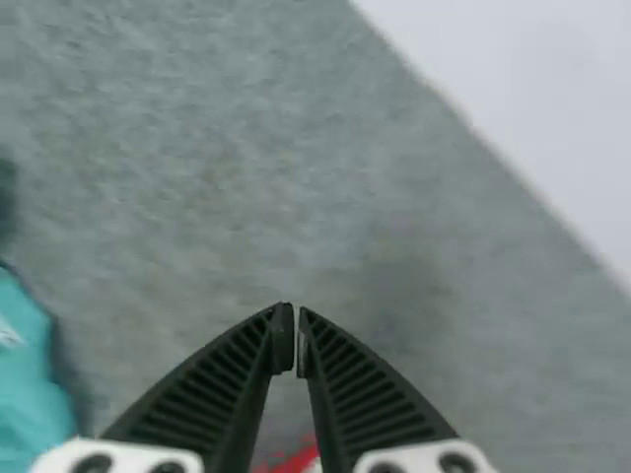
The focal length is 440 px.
Input: Okay, the teal shirt located at <21, 394> versus the spot at pixel <583, 441>: which one's closer to the camera?
Output: teal shirt located at <21, 394>
Input: Give the depth of the spot at pixel <431, 318> relative to the camera. Measure in metres. Just the number.
Output: 0.370
Input: What's the distance from my viewpoint to the spot at pixel <492, 71>? Measure in metres. Just the number.
Output: 0.370
Input: Checking: how far is the spot at pixel <40, 427> from the teal shirt located at <21, 394>? Measure in metres. Just the number.
Output: 0.022
